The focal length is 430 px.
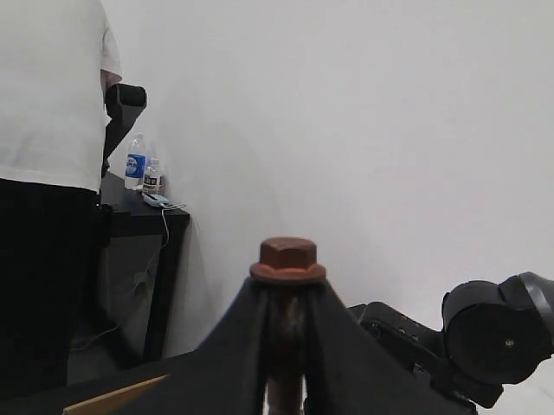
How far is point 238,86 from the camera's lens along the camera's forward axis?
113.6 cm

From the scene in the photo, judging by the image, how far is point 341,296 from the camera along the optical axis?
3.026 ft

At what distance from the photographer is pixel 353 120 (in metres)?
0.86

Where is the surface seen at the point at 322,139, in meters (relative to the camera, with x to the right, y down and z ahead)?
(0.097, -0.108, 0.928)

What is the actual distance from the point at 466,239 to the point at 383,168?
0.20 m

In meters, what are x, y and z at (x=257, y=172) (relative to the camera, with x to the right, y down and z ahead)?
(-0.052, -0.043, 1.103)

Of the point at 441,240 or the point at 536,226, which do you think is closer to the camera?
the point at 536,226

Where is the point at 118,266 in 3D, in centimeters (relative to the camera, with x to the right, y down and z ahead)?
(-64.4, 31.5, 173.5)

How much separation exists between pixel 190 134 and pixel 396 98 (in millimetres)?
749

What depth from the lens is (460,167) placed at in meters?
0.71

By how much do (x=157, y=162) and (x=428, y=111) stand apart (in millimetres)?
1040

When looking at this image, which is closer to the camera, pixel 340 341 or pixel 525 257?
pixel 340 341

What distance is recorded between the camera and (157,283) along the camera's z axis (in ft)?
4.70

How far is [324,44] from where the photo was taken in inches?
35.38

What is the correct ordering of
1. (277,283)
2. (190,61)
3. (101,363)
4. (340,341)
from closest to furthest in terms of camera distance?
(340,341)
(277,283)
(190,61)
(101,363)

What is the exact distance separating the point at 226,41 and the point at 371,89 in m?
0.51

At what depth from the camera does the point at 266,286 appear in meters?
0.11

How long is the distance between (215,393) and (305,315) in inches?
1.60

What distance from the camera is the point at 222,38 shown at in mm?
1170

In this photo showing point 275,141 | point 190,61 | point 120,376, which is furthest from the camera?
point 190,61

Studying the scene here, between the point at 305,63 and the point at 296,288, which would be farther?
the point at 305,63

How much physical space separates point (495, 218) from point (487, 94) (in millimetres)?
192

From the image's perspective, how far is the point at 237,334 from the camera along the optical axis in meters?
0.09
